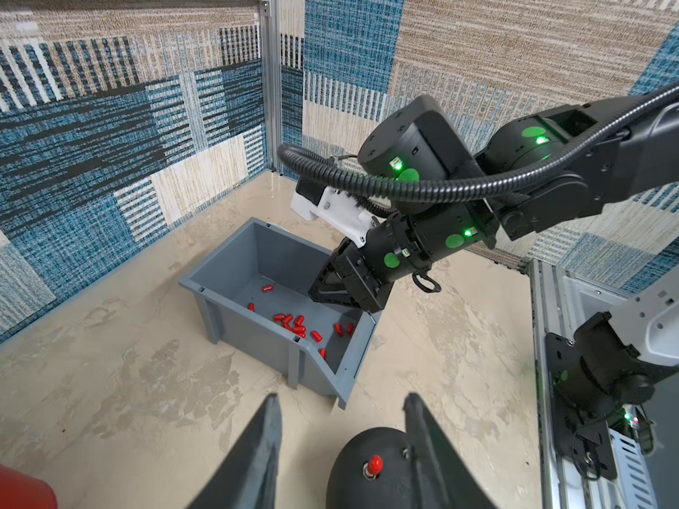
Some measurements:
camera-to-pixel (x=108, y=129) minus camera-to-pixel (x=237, y=459), in m? Digits only.
=> 0.380
distance camera pixel (x=545, y=448)
Measure in m. Digits only.
=> 0.385
Less than 0.31 m between the lens and pixel (x=150, y=216)? Return a boolean.
=> false
Which object lies further away from the lens, pixel (x=142, y=18) or pixel (x=226, y=231)?
=> pixel (x=226, y=231)
If I'm looking through this camera, how far away is pixel (x=365, y=417), in m? Digits only.
=> 0.388
